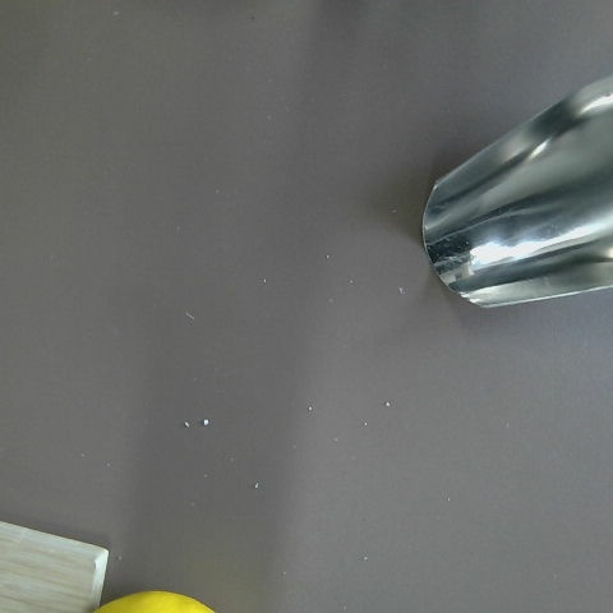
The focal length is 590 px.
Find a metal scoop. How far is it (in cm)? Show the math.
Location: (584, 201)
Edge pixels: (554, 105), (587, 290)
Span in pixels = sqrt((587 - 554)**2 + (290 - 105)**2) = 188 px
Physical span ~ 9.3 cm
Distance from the camera = focal length * physical span / span in pixels = 590 * 9.3 / 188 = 29.2 cm
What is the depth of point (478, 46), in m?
0.318
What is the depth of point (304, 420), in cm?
33.2
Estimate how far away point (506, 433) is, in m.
0.323
